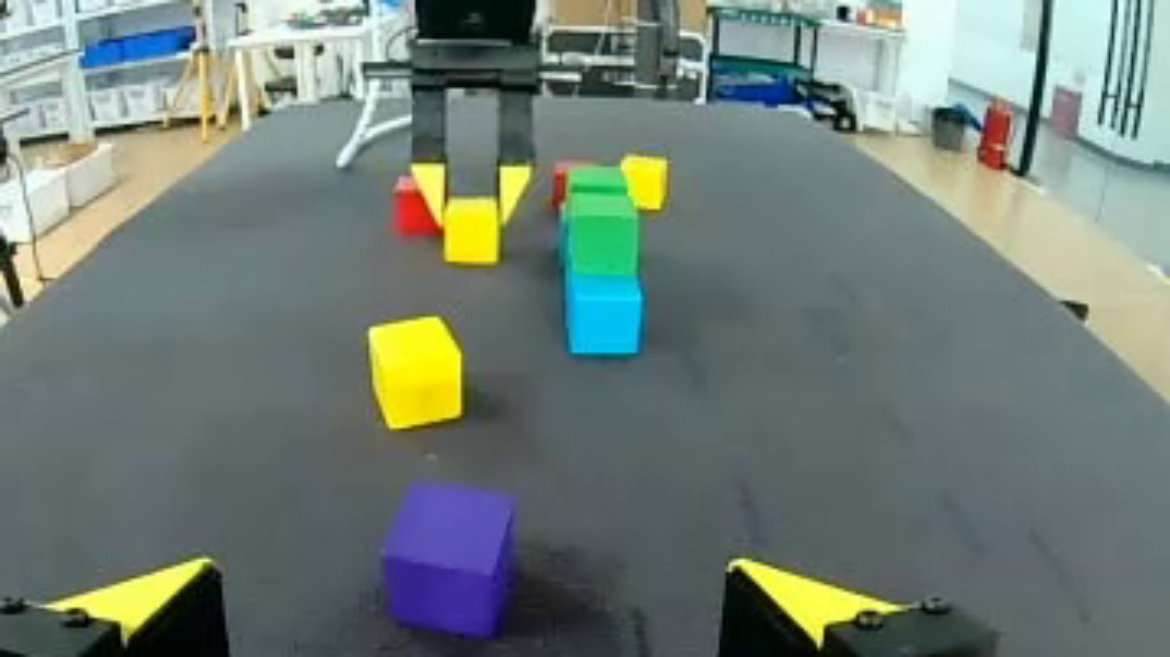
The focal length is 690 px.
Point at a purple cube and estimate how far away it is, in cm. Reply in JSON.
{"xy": [452, 554], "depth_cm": 16.9}
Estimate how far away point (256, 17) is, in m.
4.202
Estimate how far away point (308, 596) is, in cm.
19.1
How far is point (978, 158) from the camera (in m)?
3.807
